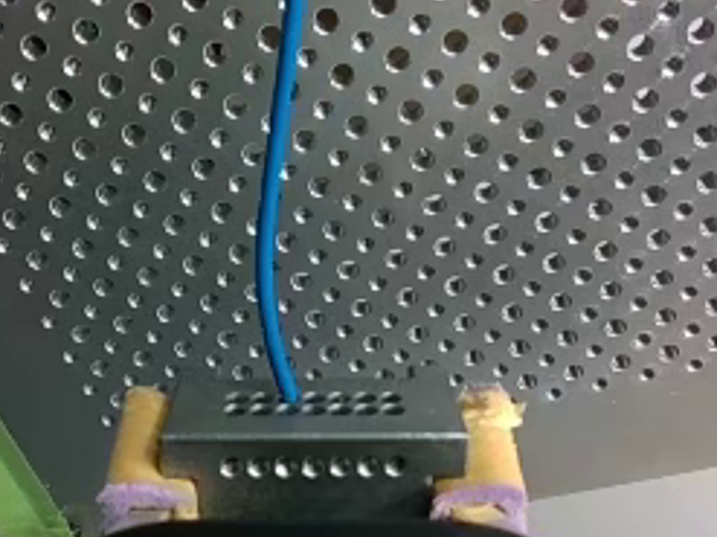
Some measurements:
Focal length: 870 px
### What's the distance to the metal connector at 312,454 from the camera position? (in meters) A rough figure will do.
0.11 m

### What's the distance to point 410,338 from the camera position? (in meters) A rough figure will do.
0.38 m

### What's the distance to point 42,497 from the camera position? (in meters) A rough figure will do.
0.43 m

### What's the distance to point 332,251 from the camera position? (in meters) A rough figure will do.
0.35 m

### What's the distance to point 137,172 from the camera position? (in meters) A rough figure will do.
0.33 m

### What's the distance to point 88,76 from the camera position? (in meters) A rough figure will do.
0.31 m

